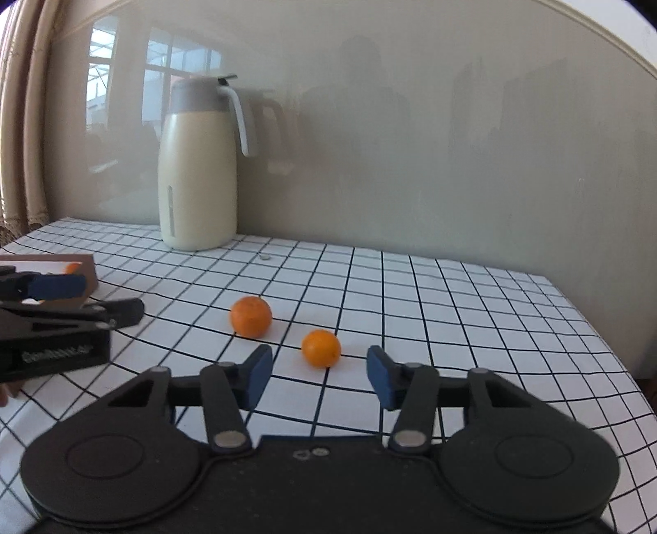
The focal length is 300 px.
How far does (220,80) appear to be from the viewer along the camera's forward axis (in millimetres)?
372

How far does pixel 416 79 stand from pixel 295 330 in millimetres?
424

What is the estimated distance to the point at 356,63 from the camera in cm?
40.4

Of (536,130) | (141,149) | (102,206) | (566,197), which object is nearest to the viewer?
(536,130)

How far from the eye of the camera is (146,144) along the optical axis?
1.685 feet

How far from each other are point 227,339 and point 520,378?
291 millimetres

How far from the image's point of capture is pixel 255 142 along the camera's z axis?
0.414m

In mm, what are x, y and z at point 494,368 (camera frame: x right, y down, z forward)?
(172, 87, 261)

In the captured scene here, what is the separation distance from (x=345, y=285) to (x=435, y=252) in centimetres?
21.2

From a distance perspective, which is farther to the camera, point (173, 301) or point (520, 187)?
point (520, 187)

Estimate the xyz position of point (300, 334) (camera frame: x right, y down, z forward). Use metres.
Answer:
(-0.020, 0.053, 0.299)

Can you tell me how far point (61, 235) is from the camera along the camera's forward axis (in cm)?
49.1

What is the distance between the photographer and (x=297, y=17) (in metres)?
0.378

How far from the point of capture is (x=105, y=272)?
14.72 inches

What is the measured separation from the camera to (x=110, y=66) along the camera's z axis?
0.443 meters

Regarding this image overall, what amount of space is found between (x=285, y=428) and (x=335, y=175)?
0.406m

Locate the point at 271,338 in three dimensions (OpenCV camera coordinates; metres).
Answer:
(-0.048, 0.056, 0.289)

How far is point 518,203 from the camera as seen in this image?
1.465 ft

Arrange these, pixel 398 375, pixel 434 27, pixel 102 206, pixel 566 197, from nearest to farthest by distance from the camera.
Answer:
1. pixel 398 375
2. pixel 434 27
3. pixel 566 197
4. pixel 102 206

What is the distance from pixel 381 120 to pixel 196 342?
16.40 inches

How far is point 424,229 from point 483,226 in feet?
0.360

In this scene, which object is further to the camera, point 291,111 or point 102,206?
point 102,206

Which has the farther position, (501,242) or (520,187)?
(501,242)
